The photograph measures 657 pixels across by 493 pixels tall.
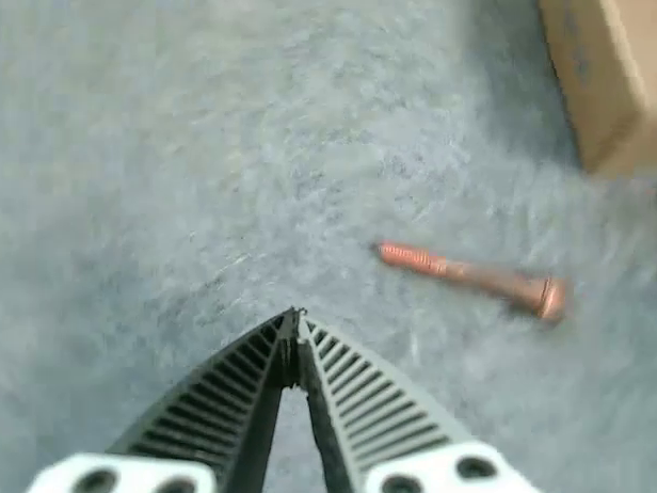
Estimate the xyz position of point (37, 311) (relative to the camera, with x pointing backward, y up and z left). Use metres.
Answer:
(-0.247, -0.033, 0.149)

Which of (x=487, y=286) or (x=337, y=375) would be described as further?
(x=487, y=286)

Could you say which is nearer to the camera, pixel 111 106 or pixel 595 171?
pixel 595 171

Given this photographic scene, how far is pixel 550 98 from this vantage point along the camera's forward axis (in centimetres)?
22.2

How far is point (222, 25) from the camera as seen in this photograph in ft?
0.919

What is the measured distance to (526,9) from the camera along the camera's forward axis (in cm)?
24.3

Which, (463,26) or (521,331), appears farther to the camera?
(463,26)

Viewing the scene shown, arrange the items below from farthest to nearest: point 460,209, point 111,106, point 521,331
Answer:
1. point 111,106
2. point 460,209
3. point 521,331

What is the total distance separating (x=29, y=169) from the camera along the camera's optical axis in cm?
27.7

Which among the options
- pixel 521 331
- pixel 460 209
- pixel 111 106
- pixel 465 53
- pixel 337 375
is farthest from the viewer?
pixel 111 106

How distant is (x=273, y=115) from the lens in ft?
0.827

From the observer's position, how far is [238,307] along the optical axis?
0.729ft

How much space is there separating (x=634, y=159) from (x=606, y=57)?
42 mm

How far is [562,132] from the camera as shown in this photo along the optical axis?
21.6 cm

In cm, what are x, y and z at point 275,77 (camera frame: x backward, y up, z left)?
(-26.0, 9.1, 2.8)

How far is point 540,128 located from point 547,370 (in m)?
0.107

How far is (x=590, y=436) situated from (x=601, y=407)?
11mm

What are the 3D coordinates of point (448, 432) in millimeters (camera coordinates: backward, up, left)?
(-85, -33, -21)

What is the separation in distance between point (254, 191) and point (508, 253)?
12.2 cm

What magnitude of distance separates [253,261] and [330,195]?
48 millimetres

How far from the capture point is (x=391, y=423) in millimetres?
88

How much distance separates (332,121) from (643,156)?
13.5cm

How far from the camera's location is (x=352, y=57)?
0.254m
